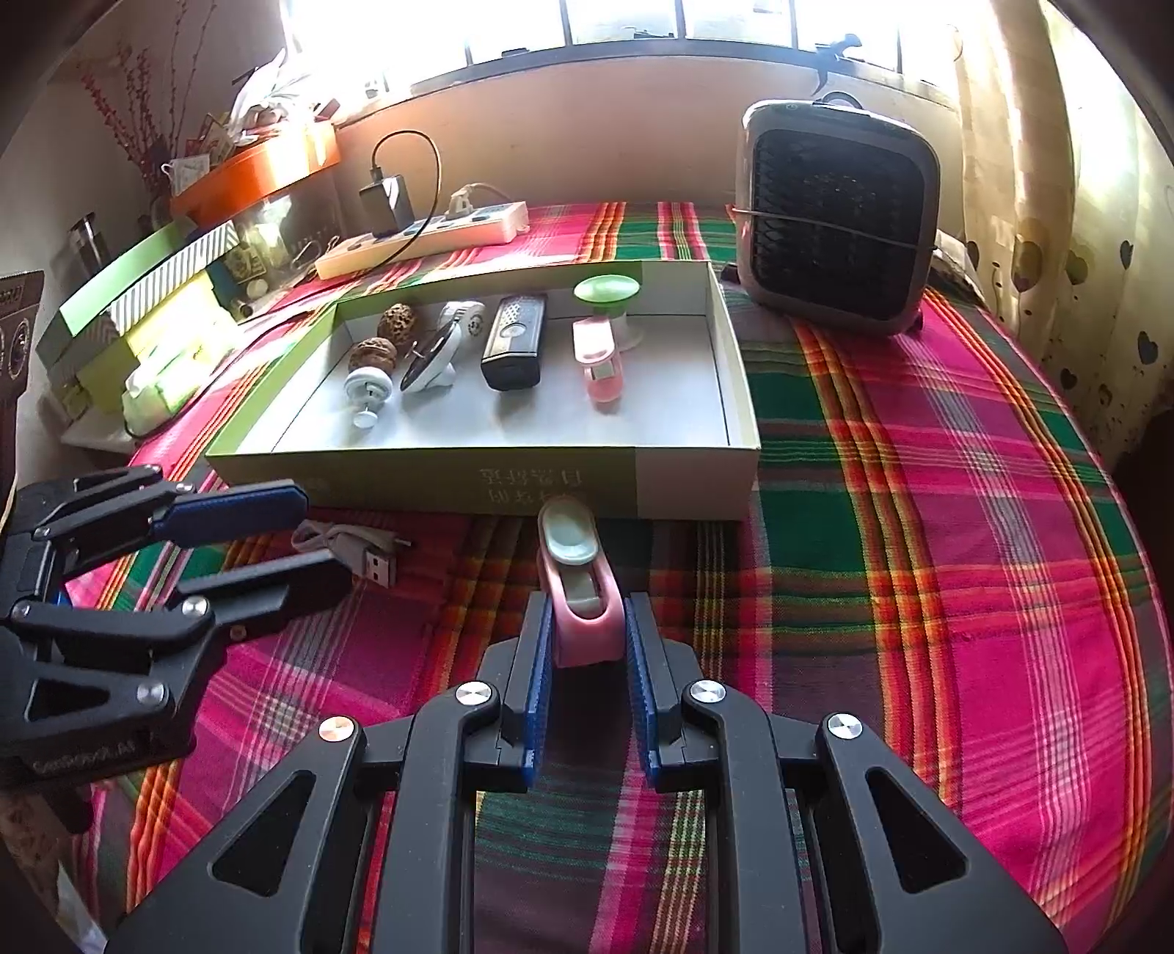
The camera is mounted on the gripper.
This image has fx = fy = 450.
Imagine walking toward the camera from a point far beyond both objects along its line of sight. Which would you reach first, the pink clip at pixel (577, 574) or the power strip?
the power strip
In a camera frame with z pointing forward, is the z-offset from the pink clip to the power strip negative or positive?
positive
